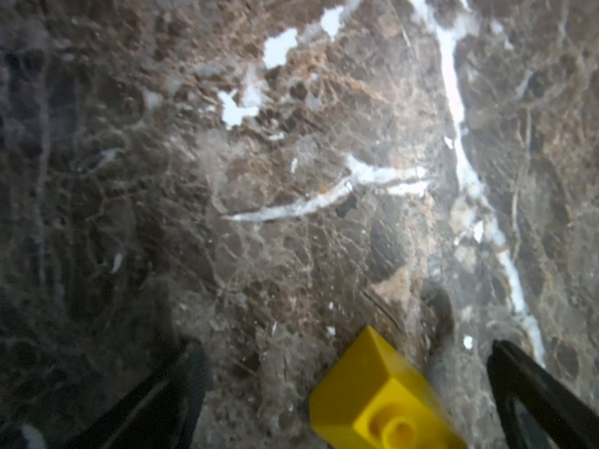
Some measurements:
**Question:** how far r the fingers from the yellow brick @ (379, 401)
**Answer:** About 0.020 meters from the yellow brick @ (379, 401).

